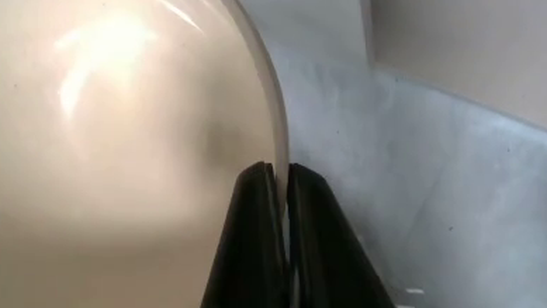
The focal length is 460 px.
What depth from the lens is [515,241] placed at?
63.2 centimetres

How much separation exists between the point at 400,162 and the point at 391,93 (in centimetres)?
10.0

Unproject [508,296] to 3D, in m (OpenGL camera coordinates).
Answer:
(0.320, -0.195, -0.628)

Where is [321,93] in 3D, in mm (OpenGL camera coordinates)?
(72, 89, -708)

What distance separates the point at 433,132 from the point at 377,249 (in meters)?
0.185

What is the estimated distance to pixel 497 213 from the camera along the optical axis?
640 millimetres

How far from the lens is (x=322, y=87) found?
71.1 centimetres

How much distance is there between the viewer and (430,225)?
2.159 ft

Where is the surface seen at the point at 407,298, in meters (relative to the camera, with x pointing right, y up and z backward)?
(0.193, -0.210, -0.658)

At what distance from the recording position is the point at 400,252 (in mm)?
665

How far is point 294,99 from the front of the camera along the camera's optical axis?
0.722 meters

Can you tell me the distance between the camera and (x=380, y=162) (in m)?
0.680

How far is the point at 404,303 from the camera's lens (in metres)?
0.659

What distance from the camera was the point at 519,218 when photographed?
24.93 inches

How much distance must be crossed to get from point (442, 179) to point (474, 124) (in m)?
0.087
